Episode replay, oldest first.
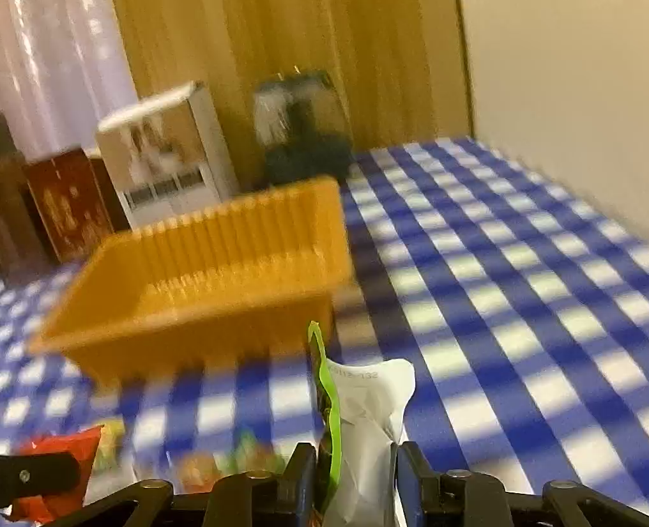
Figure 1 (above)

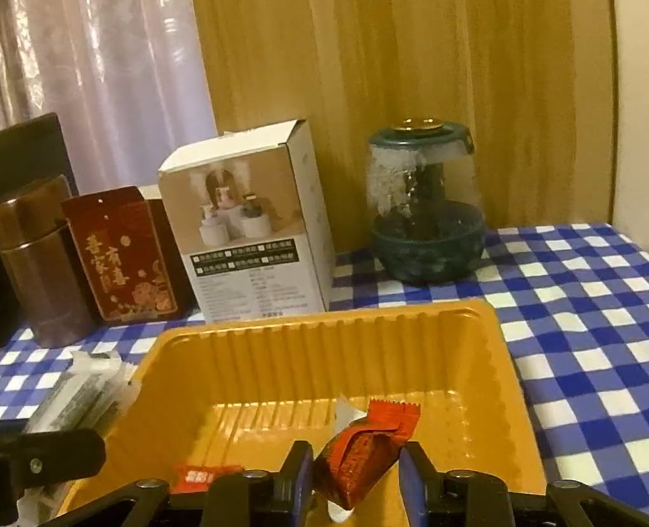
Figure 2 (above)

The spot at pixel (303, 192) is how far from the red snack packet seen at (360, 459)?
about 355 millimetres

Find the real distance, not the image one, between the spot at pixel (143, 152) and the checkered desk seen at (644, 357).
about 1456 millimetres

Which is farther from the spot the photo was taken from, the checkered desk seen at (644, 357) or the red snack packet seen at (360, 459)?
the checkered desk

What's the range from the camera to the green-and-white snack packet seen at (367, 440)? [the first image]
about 128 millimetres

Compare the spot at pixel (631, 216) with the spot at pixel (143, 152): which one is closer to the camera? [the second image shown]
the spot at pixel (631, 216)

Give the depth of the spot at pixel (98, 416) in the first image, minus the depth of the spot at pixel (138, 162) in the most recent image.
-1097 millimetres

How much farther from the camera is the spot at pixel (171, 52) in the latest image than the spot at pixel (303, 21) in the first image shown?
640 millimetres

